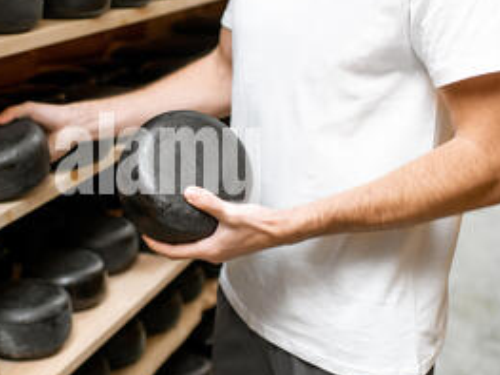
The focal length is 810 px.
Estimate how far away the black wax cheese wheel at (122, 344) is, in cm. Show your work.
Edge pixels: (108, 364), (145, 330)
True span ≈ 13.5 cm
Apparent span = √((145 - 108)² + (364 - 330)²) = 50 px
Depth = focal length × true span / apparent span = 810 × 13.5 / 50 = 218.7 cm
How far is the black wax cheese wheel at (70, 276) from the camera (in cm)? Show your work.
Edge pixels: (23, 275), (106, 275)
True span ≈ 19.7 cm
Apparent span = 106 - 23 = 83 px
Depth = focal length × true span / apparent span = 810 × 19.7 / 83 = 192.3 cm
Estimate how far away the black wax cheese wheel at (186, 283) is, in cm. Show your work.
Edge pixels: (178, 293), (203, 273)
True span ≈ 10.2 cm
Apparent span = √((203 - 178)² + (293 - 273)²) = 32 px
Depth = focal length × true span / apparent span = 810 × 10.2 / 32 = 258.2 cm
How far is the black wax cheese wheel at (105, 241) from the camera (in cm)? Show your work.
Edge pixels: (88, 221), (131, 266)
True span ≈ 16.4 cm
Apparent span = √((131 - 88)² + (266 - 221)²) = 62 px
Depth = focal length × true span / apparent span = 810 × 16.4 / 62 = 214.3 cm
